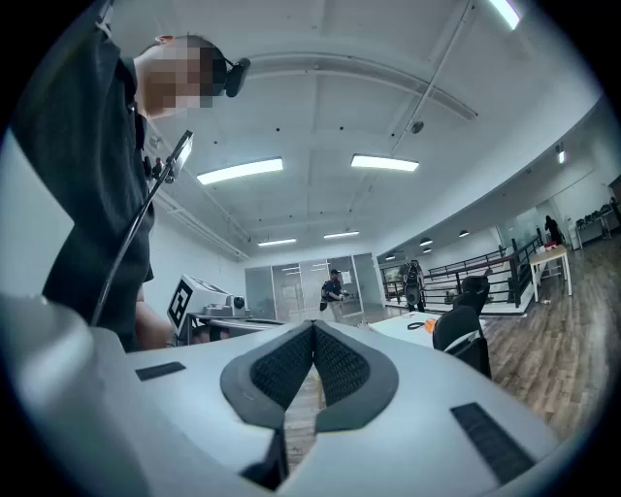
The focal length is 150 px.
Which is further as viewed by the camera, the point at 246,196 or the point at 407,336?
the point at 246,196

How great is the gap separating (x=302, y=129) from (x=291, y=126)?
187 millimetres

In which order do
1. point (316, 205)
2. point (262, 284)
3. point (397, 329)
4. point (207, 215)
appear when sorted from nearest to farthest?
point (397, 329)
point (207, 215)
point (316, 205)
point (262, 284)

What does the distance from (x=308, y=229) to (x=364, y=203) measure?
7.919 ft

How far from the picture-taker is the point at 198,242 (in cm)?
316.5

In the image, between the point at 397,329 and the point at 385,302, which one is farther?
the point at 385,302

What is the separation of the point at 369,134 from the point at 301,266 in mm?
4662

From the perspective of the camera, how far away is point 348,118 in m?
1.909

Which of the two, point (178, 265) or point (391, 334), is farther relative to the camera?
point (178, 265)

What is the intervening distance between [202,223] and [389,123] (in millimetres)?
4075

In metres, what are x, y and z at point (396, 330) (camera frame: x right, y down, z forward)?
(0.728, 0.721, 1.094)

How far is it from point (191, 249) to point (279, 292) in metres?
3.347

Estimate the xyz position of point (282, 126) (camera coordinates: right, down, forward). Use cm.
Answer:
(-50.3, -197.5, 192.6)

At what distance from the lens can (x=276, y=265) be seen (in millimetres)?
5541

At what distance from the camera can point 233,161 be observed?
7.751 feet

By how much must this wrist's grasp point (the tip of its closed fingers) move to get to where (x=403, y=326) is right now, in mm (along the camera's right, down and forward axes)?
(826, 662, 1023)

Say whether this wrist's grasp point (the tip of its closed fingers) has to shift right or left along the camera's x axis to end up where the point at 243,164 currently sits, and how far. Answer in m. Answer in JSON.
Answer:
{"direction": "left", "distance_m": 0.896}

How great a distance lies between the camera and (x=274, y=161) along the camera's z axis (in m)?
1.659

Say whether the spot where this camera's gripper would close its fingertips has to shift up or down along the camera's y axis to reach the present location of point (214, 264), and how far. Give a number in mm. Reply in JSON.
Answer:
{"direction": "down", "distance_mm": 399}

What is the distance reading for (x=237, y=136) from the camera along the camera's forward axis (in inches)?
74.35

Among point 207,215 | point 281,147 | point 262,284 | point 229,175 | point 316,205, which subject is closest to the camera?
point 229,175

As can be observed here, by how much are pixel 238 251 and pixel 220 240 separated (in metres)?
1.111

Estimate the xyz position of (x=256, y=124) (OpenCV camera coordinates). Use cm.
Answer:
(-89.5, -194.2, 178.7)

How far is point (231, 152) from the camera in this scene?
2161 mm

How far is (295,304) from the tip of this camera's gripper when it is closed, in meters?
5.564

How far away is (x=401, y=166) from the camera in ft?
6.412

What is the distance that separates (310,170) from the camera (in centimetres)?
302.2
